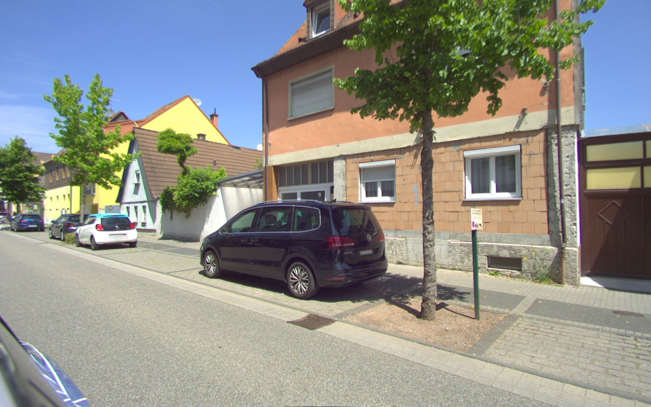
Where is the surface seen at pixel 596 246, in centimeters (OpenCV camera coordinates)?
(612, 96, 749)

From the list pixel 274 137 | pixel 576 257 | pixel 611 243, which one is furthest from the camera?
pixel 274 137

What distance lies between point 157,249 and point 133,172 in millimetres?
10449

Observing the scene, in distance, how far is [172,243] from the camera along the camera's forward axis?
17407 mm

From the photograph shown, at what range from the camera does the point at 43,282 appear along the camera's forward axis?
737 centimetres

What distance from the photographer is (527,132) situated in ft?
24.9

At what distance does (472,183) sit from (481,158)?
642 mm

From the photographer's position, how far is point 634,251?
7.08 m

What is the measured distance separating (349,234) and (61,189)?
128 ft

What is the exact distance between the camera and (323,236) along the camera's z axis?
565cm

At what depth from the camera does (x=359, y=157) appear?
10432 millimetres

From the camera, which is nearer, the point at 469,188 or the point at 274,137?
the point at 469,188

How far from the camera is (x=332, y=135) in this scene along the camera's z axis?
1110cm

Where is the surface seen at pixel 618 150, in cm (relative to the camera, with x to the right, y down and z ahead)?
(646, -110, 732)

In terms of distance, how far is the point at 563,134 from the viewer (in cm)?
708

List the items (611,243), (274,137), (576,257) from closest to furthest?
1. (576,257)
2. (611,243)
3. (274,137)

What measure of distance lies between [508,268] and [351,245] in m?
4.50

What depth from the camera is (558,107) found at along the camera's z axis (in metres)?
7.09

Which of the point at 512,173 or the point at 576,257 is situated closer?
the point at 576,257

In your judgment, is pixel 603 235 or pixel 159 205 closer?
pixel 603 235

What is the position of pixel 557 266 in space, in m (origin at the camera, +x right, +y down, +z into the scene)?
(4.97, 1.31, 7.10)

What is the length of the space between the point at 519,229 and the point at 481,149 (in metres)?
2.02

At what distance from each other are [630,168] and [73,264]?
1480cm
